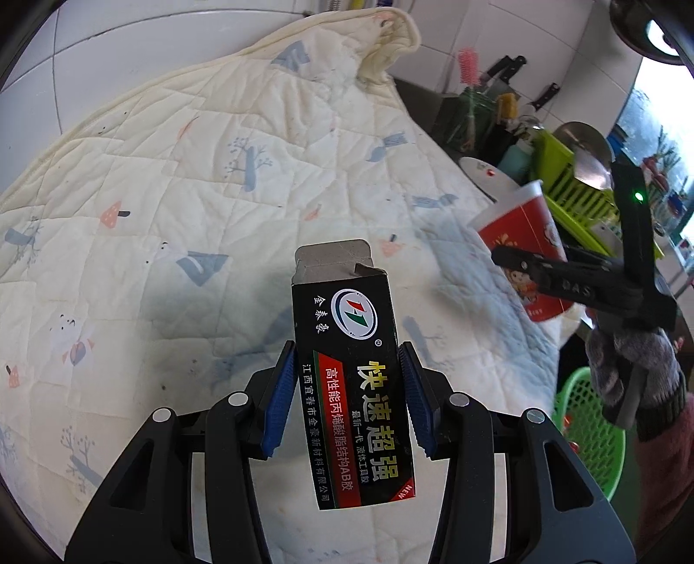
> From where this photo was taken, how far away is the cream quilt at (195,174)? Answer in inches.
about 9 inches
> How much further away from here is point (464,297) than the cup at (536,230)? Answer in inches.
about 3 inches
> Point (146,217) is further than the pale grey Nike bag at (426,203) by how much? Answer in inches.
The camera can't see the pale grey Nike bag from here.
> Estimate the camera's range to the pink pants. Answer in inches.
I can't find the pink pants in this picture.
> Can you tell how far point (167,286) is from the camera? Answer in inches.
about 7 inches
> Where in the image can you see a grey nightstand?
I don't see a grey nightstand.
